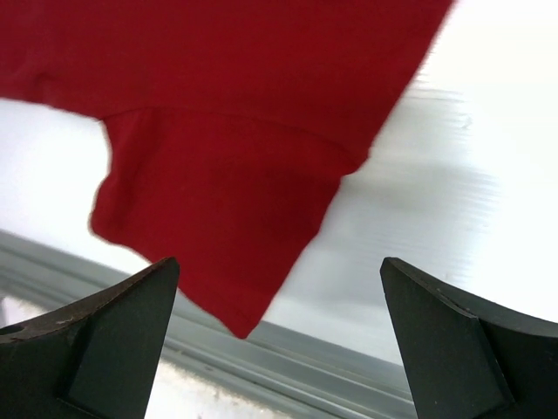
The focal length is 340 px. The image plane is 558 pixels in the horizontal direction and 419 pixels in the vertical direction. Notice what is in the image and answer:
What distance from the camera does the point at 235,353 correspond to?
0.281m

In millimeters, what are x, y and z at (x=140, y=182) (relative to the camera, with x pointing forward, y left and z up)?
(267, 111, 23)

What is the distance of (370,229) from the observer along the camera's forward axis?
0.207 m

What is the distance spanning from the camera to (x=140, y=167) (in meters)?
0.263

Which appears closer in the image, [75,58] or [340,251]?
[340,251]

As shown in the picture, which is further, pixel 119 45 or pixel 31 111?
pixel 31 111

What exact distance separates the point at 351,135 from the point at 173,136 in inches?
5.03

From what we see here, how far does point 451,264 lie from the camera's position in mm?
193

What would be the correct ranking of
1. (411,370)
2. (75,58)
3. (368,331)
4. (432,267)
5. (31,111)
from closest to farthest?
(411,370), (432,267), (368,331), (75,58), (31,111)

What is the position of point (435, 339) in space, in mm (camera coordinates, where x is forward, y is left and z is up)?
(98, -44, -37)

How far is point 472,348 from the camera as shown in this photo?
8.0 cm

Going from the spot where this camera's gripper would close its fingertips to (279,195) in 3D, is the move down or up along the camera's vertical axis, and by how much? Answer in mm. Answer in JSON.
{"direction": "up", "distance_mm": 34}

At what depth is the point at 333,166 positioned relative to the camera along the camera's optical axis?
0.669 feet

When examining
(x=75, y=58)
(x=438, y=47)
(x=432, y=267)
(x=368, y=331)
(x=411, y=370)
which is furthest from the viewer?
(x=75, y=58)

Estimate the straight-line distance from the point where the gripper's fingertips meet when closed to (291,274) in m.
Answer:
0.091

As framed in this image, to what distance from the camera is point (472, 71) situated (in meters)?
0.166

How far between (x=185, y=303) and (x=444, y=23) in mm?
265

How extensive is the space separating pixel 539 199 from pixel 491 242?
31 mm

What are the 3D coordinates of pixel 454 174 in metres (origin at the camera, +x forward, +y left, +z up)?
(0.181, -0.091, 0.020)

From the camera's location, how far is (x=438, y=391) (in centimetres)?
9.7

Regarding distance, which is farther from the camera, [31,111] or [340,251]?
[31,111]

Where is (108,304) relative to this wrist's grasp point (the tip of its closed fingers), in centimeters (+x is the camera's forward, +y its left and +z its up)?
(-5.6, 4.6, -0.2)

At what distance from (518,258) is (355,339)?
11.0cm

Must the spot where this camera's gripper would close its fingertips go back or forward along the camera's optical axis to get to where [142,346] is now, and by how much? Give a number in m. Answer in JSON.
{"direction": "back", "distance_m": 0.037}

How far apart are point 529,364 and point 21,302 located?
48.6 centimetres

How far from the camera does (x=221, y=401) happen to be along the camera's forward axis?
0.961ft

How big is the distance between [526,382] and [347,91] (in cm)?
16.1
